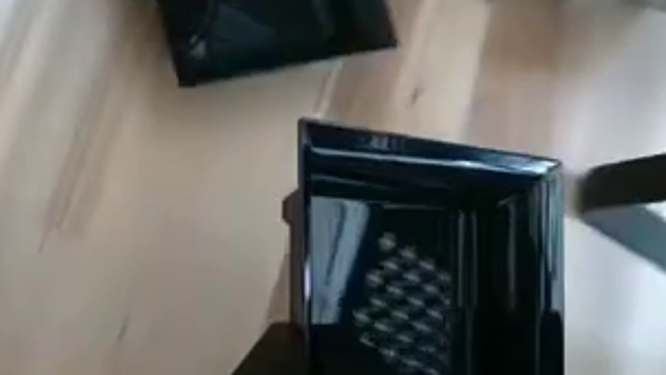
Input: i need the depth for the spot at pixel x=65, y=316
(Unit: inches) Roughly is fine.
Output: 6
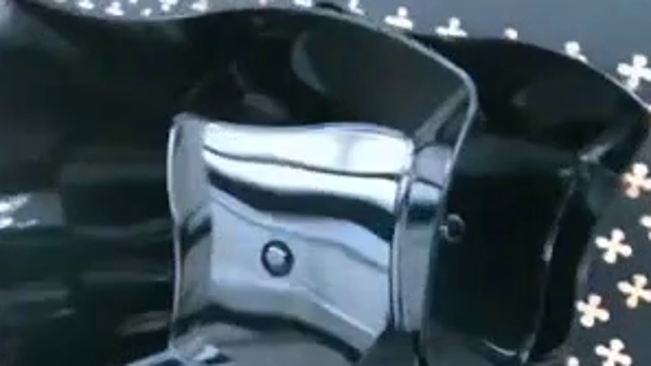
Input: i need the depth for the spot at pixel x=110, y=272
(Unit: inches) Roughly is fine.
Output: 6
